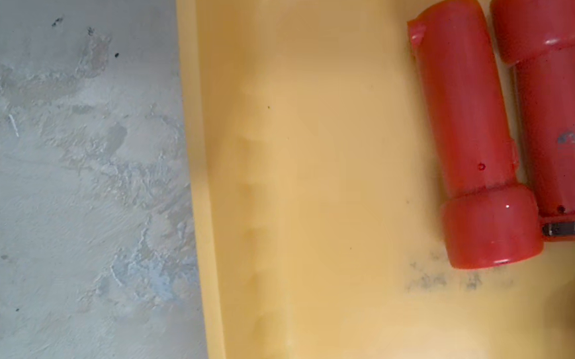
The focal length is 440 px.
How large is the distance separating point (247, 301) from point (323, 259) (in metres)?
0.052

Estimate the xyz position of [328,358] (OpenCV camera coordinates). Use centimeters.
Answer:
(2.4, 9.5, 24.1)

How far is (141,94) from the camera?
10.22 inches

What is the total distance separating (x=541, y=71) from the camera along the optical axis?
204 millimetres

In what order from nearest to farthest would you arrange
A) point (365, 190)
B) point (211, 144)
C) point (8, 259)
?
1. point (211, 144)
2. point (365, 190)
3. point (8, 259)

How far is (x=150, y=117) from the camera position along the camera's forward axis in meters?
0.259

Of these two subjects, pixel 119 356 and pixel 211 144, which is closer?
pixel 211 144

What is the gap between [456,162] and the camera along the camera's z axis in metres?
0.209

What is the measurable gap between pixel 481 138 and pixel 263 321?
0.139 metres

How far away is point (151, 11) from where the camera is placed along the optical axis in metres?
0.260

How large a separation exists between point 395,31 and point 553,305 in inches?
6.60

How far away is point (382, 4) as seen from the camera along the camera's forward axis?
24.3cm

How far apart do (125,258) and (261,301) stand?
0.082 metres

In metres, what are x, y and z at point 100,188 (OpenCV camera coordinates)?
(-0.101, 0.006, 0.261)

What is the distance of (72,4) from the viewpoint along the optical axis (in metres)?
0.264

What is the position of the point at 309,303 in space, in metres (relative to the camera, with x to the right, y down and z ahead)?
(0.013, 0.065, 0.243)

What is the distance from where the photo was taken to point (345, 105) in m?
0.244

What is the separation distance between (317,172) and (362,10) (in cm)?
8.4

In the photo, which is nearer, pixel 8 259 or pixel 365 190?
pixel 365 190

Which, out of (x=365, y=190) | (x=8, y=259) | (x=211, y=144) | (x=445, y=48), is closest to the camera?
(x=211, y=144)

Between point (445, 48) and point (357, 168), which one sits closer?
point (445, 48)

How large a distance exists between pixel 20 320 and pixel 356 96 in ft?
0.727

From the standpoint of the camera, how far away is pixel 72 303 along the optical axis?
0.262 meters
